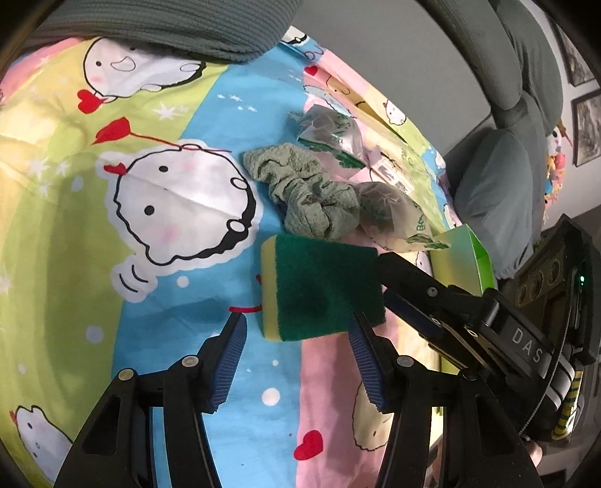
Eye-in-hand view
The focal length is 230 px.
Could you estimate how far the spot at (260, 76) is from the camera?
around 232 mm
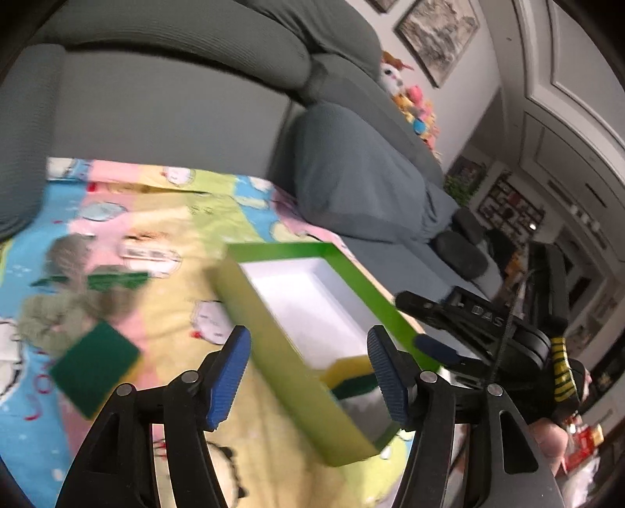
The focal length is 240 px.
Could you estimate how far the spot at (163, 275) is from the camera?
around 282 mm
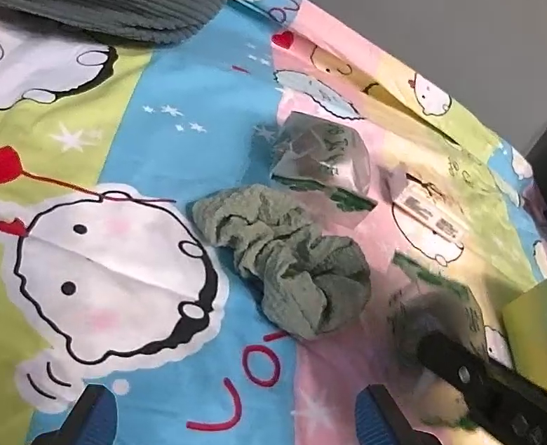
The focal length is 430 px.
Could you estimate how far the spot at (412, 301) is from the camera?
around 242 mm
